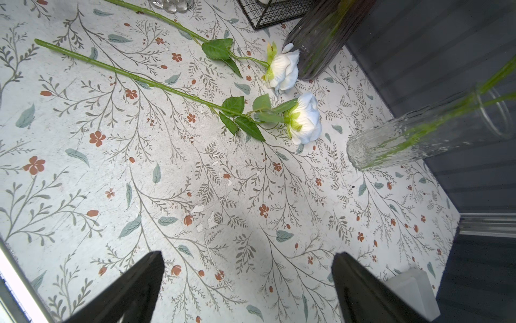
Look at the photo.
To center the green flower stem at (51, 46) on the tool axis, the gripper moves 25.9 cm left and 10.4 cm up.
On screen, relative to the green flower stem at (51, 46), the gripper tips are lower.
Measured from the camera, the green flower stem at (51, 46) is 23.3 cm away.
